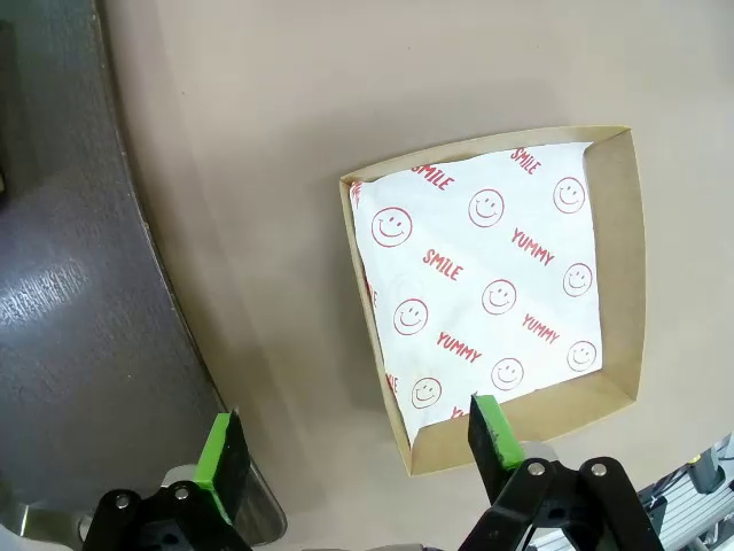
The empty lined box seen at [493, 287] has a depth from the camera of 7.7 inches.
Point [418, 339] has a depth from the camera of 7.9 inches.
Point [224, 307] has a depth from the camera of 7.5 inches.
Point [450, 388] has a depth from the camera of 8.2 inches.
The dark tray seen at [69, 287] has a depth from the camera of 7.1 inches.
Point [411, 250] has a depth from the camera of 7.3 inches.
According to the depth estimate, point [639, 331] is 7.2 inches from the camera.
